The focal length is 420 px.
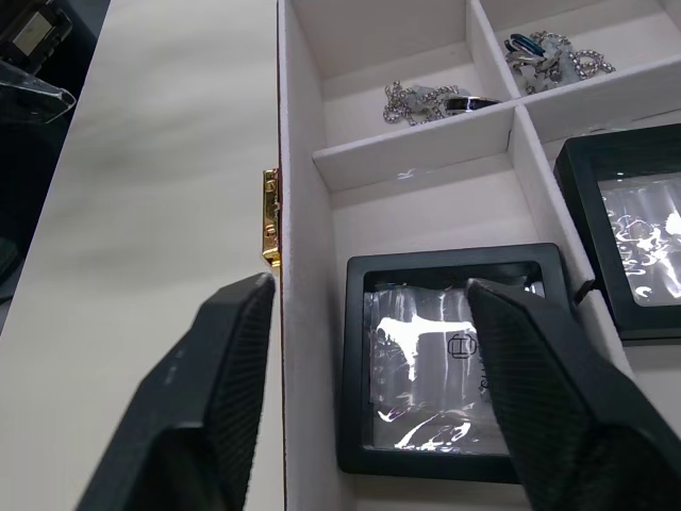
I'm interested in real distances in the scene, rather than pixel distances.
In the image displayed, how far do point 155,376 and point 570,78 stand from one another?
7.42 inches

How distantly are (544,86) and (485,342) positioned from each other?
0.413ft

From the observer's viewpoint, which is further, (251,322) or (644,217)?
(644,217)

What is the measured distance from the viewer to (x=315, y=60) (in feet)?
0.68

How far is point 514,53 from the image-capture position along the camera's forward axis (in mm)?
179

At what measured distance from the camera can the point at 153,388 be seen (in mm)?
63

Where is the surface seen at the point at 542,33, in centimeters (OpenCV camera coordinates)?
(9.5, -10.4, 19.2)

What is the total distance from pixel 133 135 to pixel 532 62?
0.744 feet

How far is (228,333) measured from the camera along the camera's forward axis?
71 mm

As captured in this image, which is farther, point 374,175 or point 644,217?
point 374,175

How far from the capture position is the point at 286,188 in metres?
0.13

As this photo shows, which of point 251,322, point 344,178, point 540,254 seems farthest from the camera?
point 344,178

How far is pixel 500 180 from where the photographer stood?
0.554 feet

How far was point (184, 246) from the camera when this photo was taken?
207 millimetres

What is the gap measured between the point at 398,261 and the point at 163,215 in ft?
0.46

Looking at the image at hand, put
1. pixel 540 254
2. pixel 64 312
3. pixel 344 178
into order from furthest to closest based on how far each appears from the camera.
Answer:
pixel 64 312, pixel 344 178, pixel 540 254

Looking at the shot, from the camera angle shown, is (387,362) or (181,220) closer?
(387,362)

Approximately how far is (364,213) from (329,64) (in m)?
0.09

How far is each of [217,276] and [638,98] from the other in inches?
7.26

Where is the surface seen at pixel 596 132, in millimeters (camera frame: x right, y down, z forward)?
(101, -48, 161)

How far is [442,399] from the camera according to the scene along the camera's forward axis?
128 mm

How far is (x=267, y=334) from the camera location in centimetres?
10.3

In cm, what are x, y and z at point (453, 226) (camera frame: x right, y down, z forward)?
(4.6, -1.2, 16.9)
